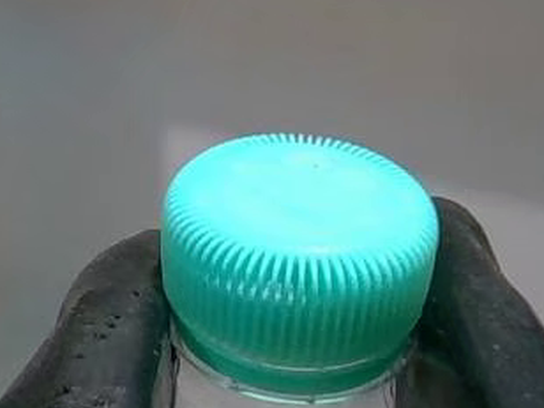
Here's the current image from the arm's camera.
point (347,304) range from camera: 2.7 inches
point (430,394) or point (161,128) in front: point (430,394)
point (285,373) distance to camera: 2.8 inches
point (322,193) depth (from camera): 3.0 inches
